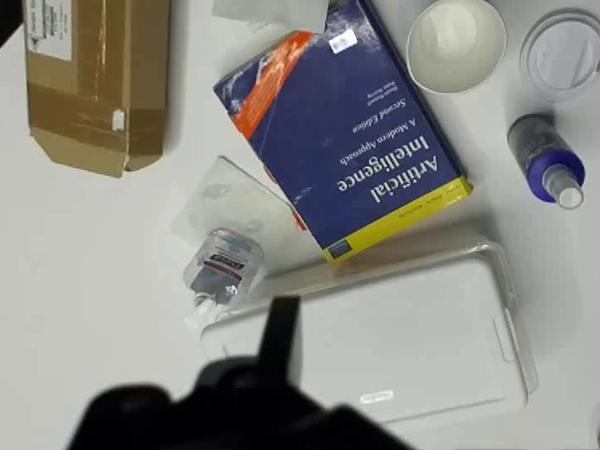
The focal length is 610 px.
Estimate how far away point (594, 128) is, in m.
0.667
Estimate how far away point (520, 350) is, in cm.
66.9
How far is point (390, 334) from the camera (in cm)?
66.4
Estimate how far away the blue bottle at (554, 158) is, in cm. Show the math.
Real span: about 4.6 cm
Edges: (524, 176), (571, 148)
Apparent span = sqrt((571 - 524)^2 + (176 - 148)^2) = 55 px
Distance from the camera = focal length * real span / apparent span = 610 * 4.6 / 55 = 51.0 cm
